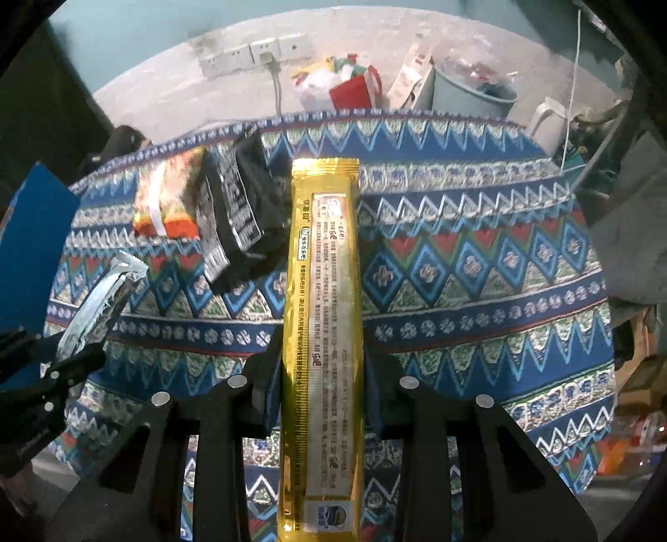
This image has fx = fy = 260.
The spot at pixel column 376, row 127 lies at roughly 0.210 metres from the camera.
Weighing the spot at pixel column 537, row 309 against the spot at pixel column 109, row 245 for camera distance, the nearer is the spot at pixel column 537, row 309.
From the lens, the spot at pixel column 215, row 366 is about 0.168 metres away.
The estimated distance from the spot at pixel column 537, row 309 to the spot at pixel column 215, row 366 is 0.246 metres.
The depth of the spot at pixel column 144, row 190 is 0.185 metres.
